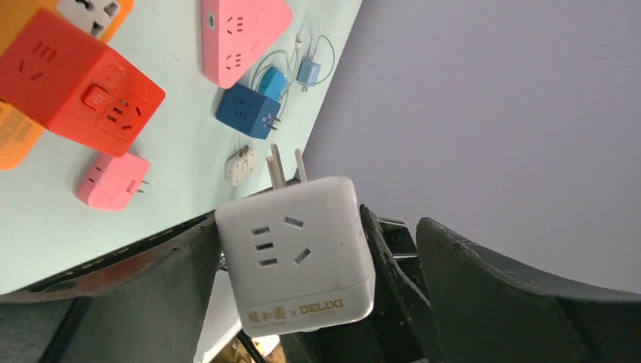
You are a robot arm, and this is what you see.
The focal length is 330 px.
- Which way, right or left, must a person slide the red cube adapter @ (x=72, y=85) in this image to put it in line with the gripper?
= right
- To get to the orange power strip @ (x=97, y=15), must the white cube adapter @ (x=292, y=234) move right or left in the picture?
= left
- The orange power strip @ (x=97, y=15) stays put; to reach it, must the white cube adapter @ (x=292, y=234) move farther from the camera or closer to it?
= farther
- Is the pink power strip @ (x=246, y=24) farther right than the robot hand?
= no
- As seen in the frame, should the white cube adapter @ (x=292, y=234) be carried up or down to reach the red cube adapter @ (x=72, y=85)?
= up
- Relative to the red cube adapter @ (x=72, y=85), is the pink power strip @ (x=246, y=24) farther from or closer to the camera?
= farther
